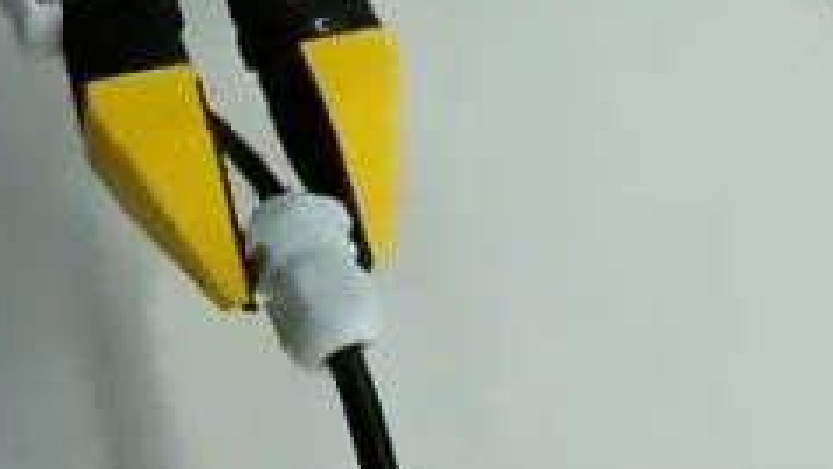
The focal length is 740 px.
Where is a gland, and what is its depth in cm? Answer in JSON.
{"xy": [302, 285], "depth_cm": 13.0}
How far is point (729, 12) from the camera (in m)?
0.596
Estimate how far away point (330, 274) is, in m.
0.131
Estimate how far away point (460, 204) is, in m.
0.340
